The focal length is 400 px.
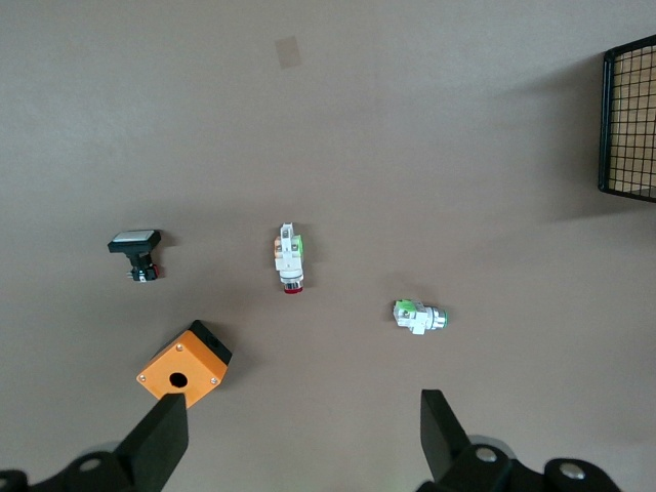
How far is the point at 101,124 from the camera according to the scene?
453 millimetres

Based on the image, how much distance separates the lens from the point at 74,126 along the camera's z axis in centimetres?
45.3

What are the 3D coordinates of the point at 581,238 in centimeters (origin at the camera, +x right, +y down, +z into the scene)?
(31.8, -1.5, 50.0)

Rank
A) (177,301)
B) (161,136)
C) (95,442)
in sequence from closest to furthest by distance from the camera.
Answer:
1. (161,136)
2. (177,301)
3. (95,442)

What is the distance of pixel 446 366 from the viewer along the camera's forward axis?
21.75 inches

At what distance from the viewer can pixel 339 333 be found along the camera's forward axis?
535mm

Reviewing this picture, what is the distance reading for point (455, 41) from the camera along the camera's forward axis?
1.419ft

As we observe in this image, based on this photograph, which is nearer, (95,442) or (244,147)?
(244,147)

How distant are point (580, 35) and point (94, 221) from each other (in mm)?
602

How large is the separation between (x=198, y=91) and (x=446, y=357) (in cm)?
46.1

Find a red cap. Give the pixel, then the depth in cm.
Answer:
(293, 291), 48.7 cm

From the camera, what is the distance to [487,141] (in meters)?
0.46

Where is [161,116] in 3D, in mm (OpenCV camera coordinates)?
(-194, -153, 451)

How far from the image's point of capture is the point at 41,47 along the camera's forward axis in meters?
0.43

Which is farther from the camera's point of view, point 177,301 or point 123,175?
point 177,301

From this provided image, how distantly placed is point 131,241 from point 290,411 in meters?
0.32

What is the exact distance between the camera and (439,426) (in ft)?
0.40

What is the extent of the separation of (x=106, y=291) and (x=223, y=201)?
0.20 metres
